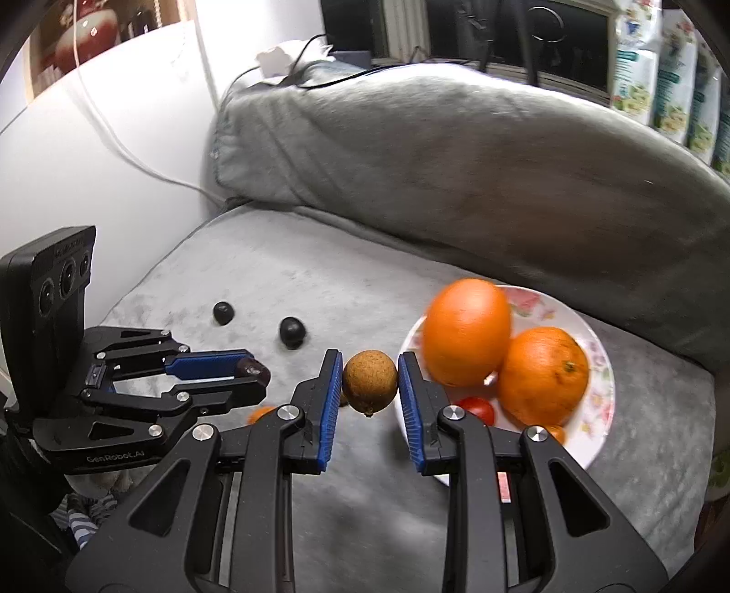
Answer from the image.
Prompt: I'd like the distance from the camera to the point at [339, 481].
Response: 0.167 m

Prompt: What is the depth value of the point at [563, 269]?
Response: 0.224 m

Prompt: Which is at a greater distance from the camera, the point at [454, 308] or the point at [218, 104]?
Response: the point at [218, 104]

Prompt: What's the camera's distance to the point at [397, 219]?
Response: 0.309 m

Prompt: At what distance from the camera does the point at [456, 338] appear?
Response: 0.165 m

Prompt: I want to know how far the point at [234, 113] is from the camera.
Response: 0.355 m

